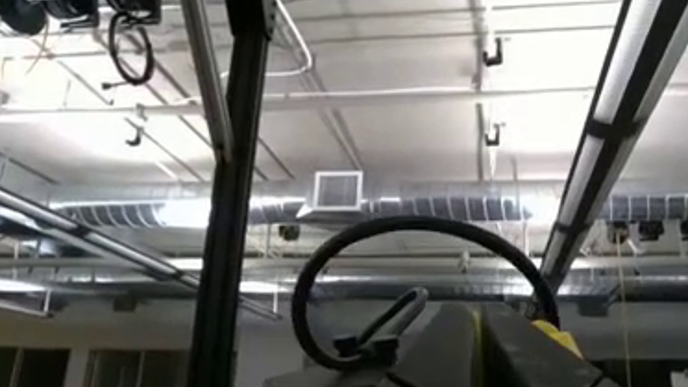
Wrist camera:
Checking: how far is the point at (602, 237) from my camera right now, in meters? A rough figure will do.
4.6
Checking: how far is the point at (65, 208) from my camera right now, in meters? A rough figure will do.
4.4
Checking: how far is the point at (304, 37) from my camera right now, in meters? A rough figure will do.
3.0
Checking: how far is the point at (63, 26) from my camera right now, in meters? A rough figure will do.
2.9
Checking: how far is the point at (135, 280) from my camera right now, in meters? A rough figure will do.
5.3
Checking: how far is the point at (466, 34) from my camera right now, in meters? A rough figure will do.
2.8
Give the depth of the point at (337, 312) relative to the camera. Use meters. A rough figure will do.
5.2
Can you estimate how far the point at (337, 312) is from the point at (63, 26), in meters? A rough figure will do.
3.2
